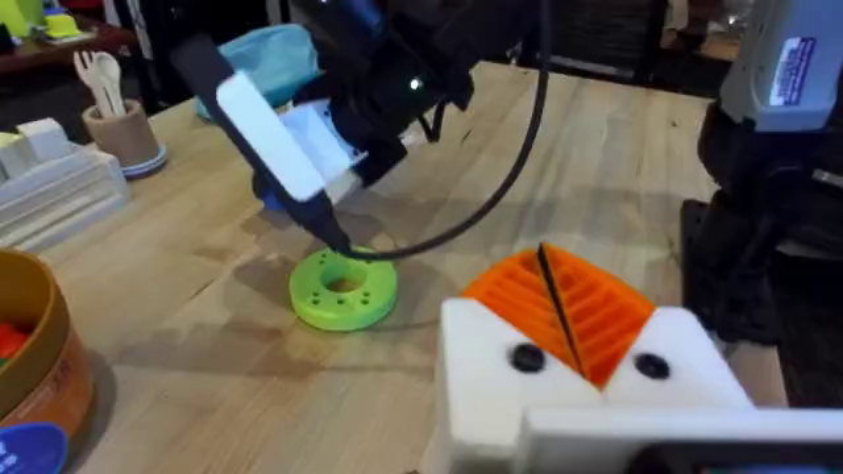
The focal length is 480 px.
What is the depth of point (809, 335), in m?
1.320
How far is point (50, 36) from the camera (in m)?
1.262
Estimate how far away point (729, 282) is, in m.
0.408
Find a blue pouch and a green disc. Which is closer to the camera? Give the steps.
Blue pouch: pixel (270, 53), depth ≈ 69.9 cm
Green disc: pixel (344, 289), depth ≈ 40.9 cm
Comparison: 40.9 < 69.9
Closer: green disc
